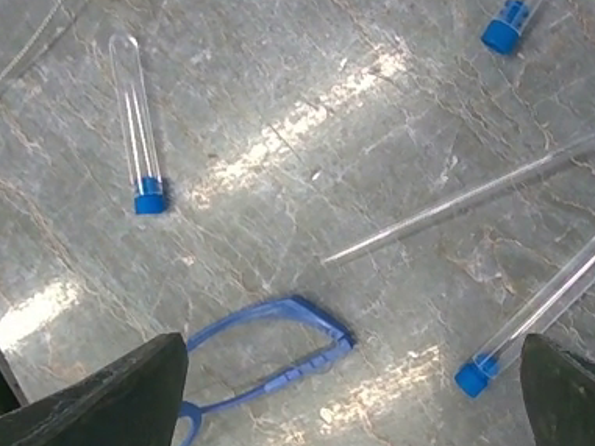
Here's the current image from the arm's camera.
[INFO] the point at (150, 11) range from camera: 30 cm
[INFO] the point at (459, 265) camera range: 25 cm
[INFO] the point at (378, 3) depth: 26 cm
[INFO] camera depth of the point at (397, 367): 27 cm
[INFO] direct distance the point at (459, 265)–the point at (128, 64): 18 cm
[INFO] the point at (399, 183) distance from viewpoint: 26 cm
